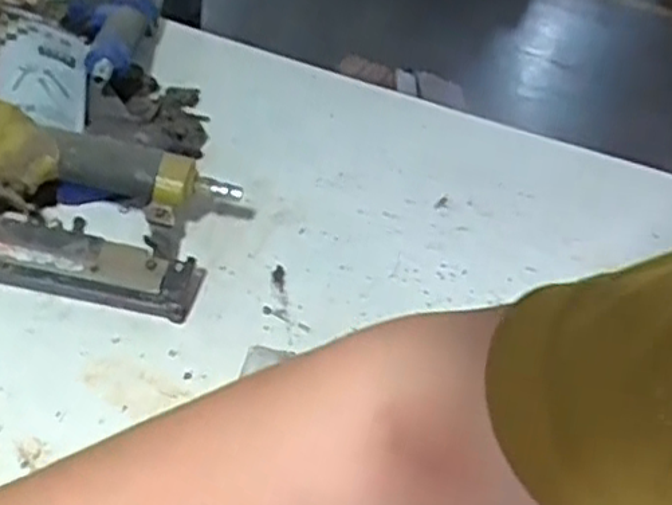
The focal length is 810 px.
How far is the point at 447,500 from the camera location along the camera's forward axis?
0.27 meters

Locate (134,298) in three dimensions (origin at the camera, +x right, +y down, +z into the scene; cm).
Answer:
(-13.3, 3.1, 53.6)

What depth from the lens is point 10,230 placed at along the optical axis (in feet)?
1.79

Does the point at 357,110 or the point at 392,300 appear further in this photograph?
the point at 357,110

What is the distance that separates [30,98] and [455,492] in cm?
50.7

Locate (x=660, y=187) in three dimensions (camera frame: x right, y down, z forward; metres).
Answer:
(0.297, -0.059, 0.747)

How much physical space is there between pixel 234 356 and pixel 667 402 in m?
0.36

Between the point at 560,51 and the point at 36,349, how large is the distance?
207.4 centimetres

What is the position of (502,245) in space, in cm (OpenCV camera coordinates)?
(13.5, -0.6, 66.0)

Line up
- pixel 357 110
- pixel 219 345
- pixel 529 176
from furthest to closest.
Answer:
pixel 357 110, pixel 529 176, pixel 219 345

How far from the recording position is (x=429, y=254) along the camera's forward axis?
0.64m

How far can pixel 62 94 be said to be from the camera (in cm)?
65.3

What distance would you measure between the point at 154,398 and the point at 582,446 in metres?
0.33

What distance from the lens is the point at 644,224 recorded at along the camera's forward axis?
0.78 meters

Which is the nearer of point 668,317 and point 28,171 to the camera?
point 668,317

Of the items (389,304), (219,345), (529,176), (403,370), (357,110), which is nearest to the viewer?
(403,370)

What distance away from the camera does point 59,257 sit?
53.4cm

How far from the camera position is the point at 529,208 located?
690 mm

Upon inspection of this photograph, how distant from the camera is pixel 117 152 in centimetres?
57.8

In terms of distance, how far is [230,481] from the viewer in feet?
0.93

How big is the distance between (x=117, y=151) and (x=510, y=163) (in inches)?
13.52

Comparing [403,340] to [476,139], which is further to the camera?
[476,139]

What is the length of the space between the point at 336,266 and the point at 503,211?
0.17m
